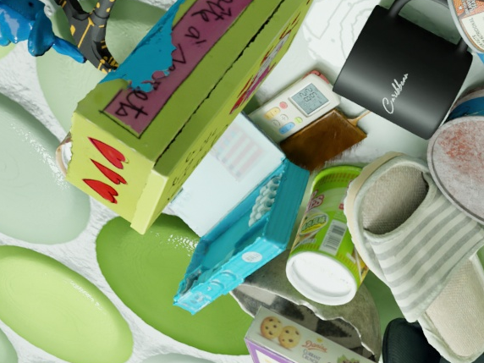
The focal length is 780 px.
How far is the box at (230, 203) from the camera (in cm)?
79.9
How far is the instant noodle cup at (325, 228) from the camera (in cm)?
75.1
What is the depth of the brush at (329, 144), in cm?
72.6
